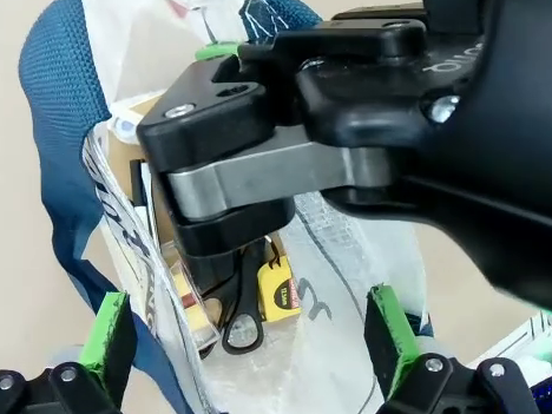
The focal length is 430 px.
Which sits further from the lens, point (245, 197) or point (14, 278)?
Point (14, 278)

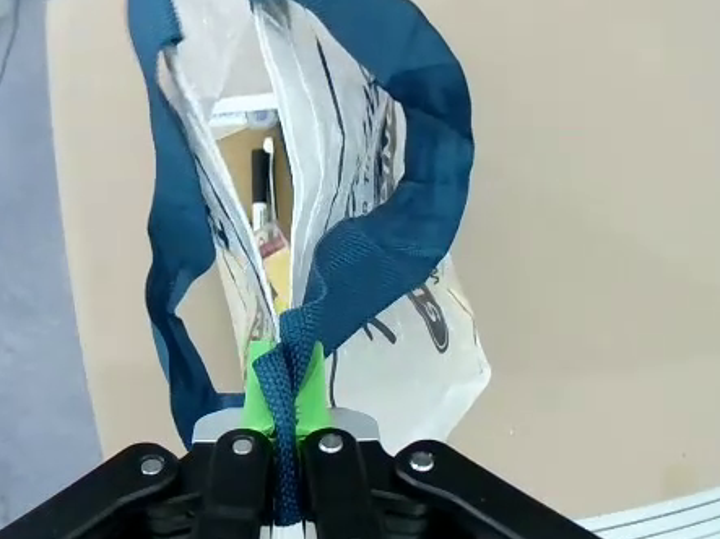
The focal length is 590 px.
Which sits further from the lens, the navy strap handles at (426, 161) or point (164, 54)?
The navy strap handles at (426, 161)

